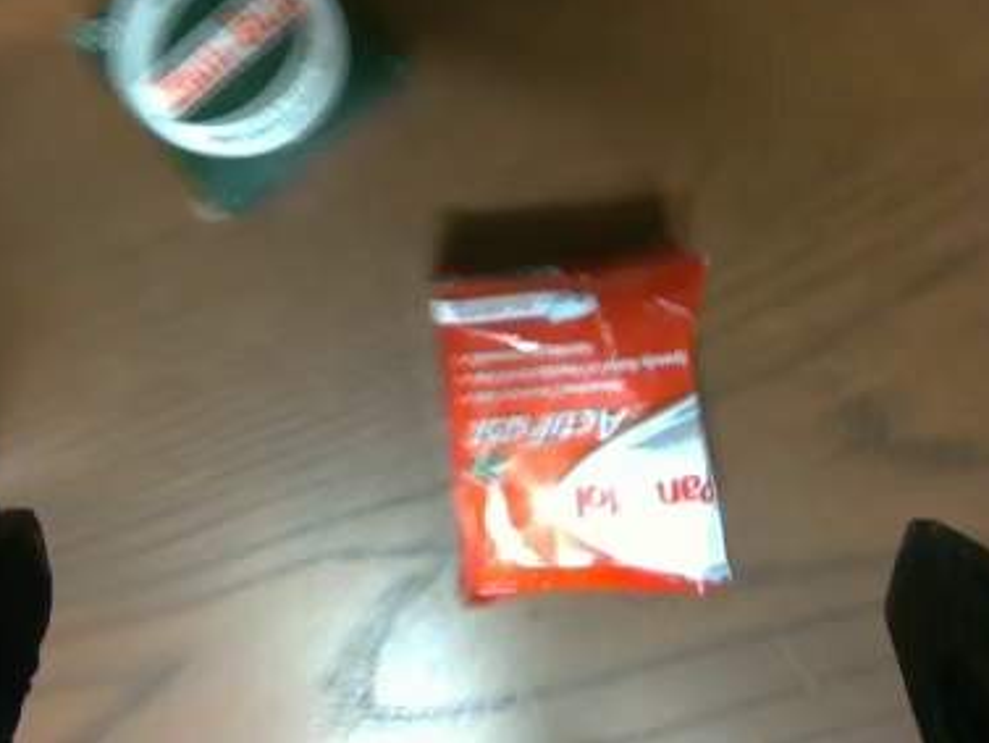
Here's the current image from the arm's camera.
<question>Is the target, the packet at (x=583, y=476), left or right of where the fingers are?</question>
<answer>Right.</answer>
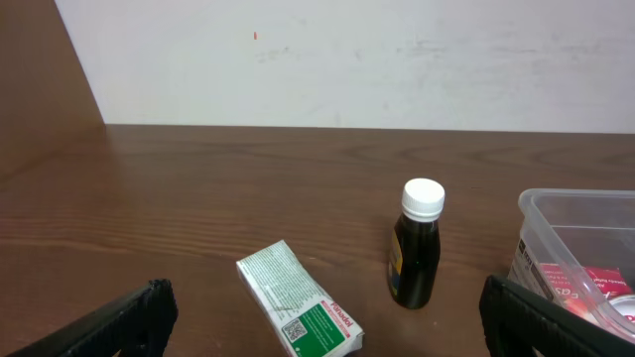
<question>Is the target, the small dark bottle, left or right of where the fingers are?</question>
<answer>Right.</answer>
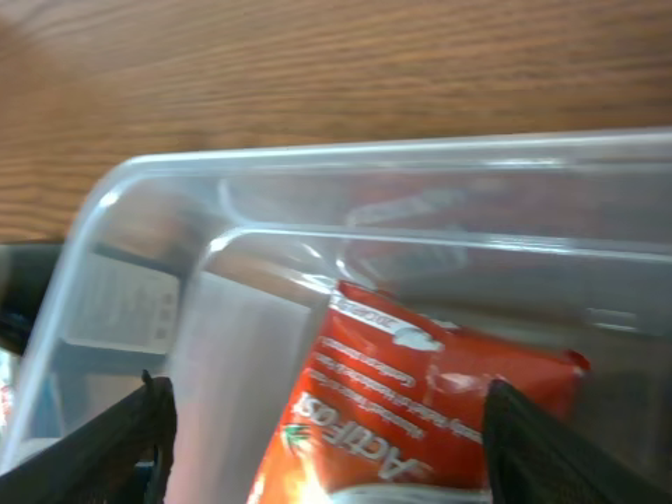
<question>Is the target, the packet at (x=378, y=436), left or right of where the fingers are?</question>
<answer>Right.</answer>
